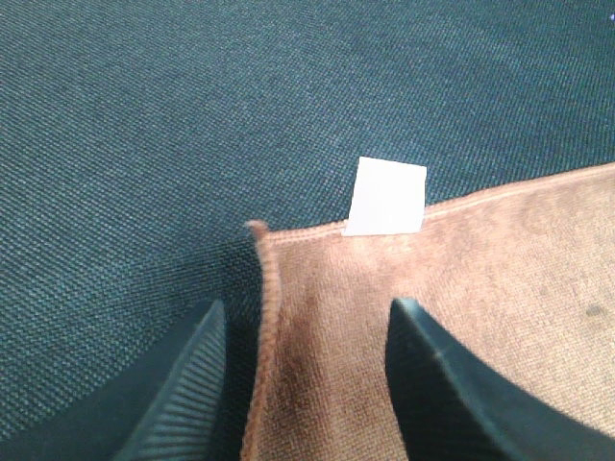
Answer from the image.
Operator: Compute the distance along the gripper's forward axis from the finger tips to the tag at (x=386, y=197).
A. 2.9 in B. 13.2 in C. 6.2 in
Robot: A
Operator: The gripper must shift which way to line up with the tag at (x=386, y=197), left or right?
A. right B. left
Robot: A
